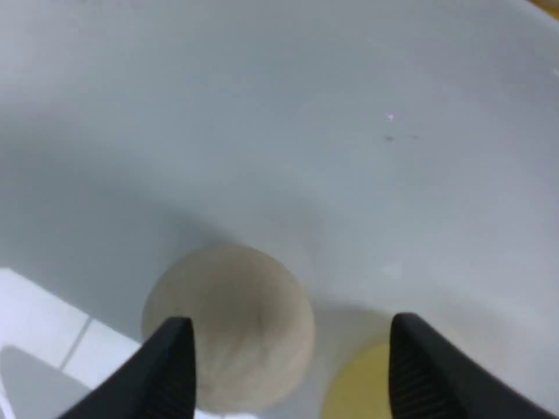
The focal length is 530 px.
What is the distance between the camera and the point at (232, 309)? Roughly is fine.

0.16 meters.

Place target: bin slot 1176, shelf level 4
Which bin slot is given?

Slot 1176

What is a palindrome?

A palindrome is a word or phrase that reads the same forwards and backwards, such as "level".

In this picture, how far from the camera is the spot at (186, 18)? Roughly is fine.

0.18 meters.

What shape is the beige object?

Round, like a disc

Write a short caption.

A gripper hovers over a beige round object and a yellow one.

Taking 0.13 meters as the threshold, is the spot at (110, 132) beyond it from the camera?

Yes.

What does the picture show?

Two dark gripper fingers are close to a round beige object and a yellow object on a smooth grey surface.

